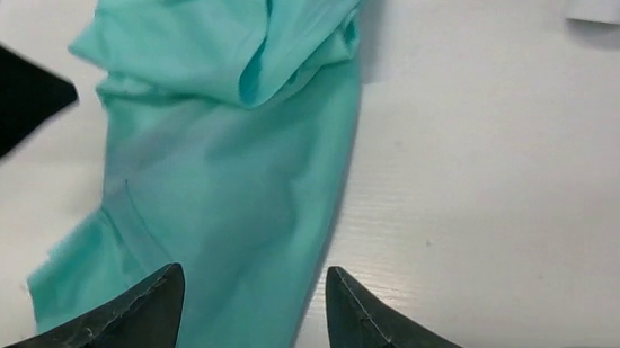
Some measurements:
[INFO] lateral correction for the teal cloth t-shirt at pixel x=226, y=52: left
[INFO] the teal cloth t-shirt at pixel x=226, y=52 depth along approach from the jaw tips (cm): 17.3
